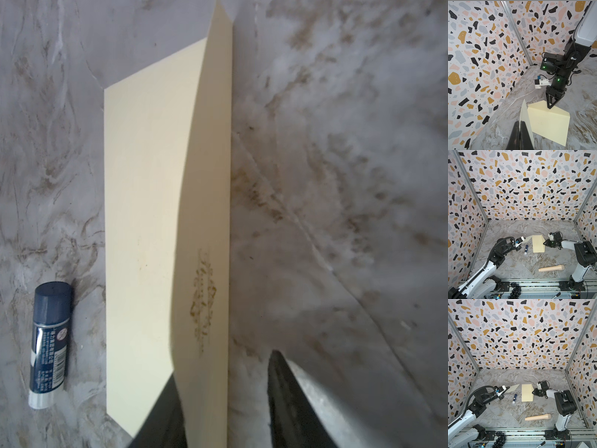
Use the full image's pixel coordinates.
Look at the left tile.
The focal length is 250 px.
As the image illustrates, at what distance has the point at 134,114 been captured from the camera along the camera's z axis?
157mm

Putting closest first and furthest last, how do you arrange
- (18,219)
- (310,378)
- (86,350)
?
(310,378) → (86,350) → (18,219)

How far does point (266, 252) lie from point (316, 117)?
5.3 cm

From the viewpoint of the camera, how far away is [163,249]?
14.4 centimetres

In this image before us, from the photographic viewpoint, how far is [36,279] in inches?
10.77

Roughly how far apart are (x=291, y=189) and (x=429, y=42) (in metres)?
0.057

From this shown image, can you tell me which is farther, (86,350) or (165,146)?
(86,350)

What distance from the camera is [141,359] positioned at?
15.8 centimetres

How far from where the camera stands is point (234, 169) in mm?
115

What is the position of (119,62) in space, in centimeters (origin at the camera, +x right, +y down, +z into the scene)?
(-7.0, -10.1, 17.0)

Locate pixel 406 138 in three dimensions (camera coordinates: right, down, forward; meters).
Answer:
(0.056, -0.025, 0.076)

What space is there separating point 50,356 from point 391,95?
276mm

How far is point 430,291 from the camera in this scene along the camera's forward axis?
7.3 centimetres

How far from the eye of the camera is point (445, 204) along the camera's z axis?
0.232 feet

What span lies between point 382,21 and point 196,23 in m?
0.089

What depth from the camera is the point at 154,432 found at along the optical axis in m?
0.061

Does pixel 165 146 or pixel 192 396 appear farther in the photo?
pixel 165 146
